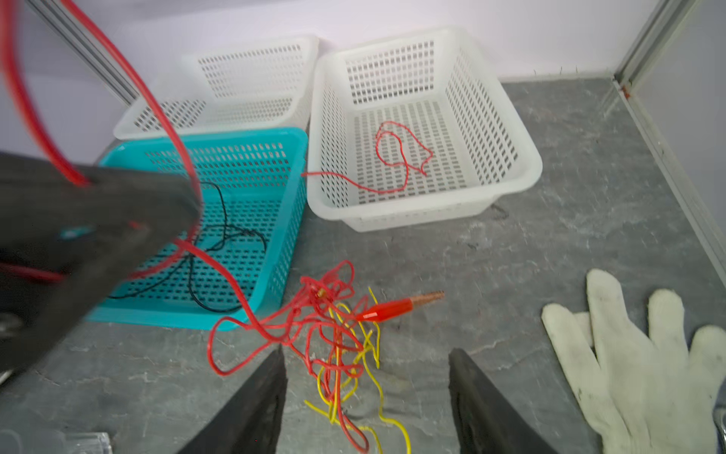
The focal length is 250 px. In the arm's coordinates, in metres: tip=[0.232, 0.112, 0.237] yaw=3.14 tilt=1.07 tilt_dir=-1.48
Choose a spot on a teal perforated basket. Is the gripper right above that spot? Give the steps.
Teal perforated basket: pixel (203, 137)
Spot straight below the gripper: (400, 389)
Offset right in the image ≈ -0.272 m
Offset up in the image ≈ 0.310 m
Image right, in the arm's axes = (cos(yaw), sin(yaw)) = (cos(3.14), sin(3.14)) = (-1.000, 0.002)
Image up, in the arm's axes = (-sin(yaw), cos(yaw)) = (-0.002, -1.000)
Move = offset right × image right + offset up × image up = -0.272 × (-1.000, 0.002) + 0.310 × (-0.002, -1.000) = (0.271, -0.311) m
Target = tip + move = (0.232, 0.112) + (0.271, -0.311) = (0.503, -0.199) m
Distance to move = √(0.271² + (-0.311)²) = 0.413 m
Lined up (within 0.02 m)? 0.413 ≥ 0.02, so no
